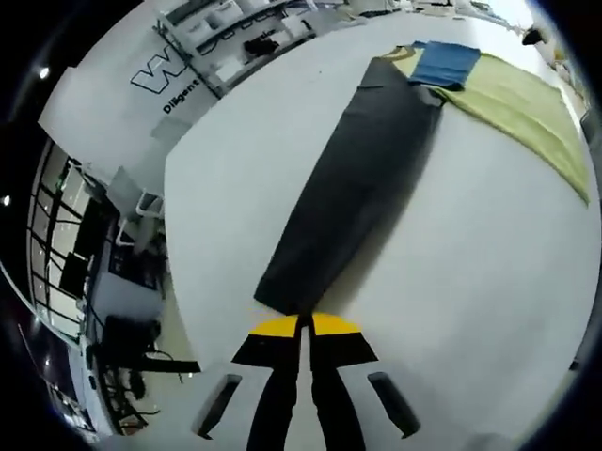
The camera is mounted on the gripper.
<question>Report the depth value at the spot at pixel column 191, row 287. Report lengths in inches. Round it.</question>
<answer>9 inches</answer>
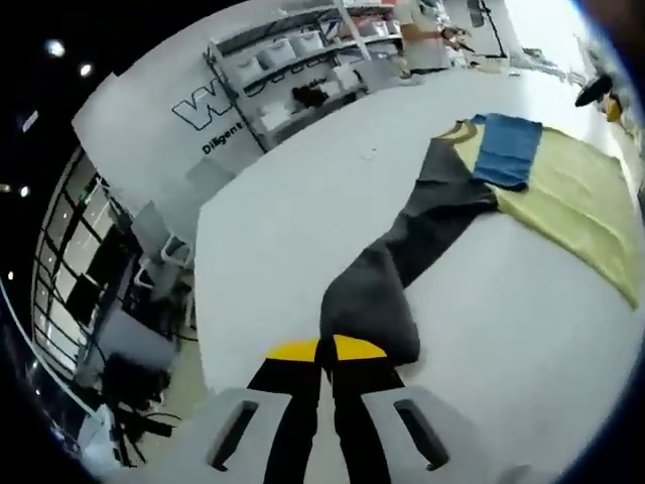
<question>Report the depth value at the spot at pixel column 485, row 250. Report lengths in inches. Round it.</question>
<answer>7 inches</answer>
